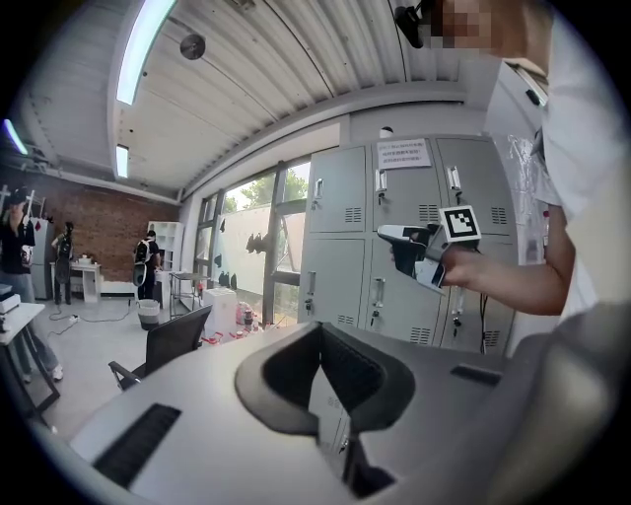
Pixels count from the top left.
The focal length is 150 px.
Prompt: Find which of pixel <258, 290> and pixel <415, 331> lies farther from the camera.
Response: Pixel <258, 290>

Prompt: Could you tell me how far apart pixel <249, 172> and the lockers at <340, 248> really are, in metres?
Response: 2.20 m

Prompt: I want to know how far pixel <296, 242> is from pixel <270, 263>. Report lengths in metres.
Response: 0.40 m

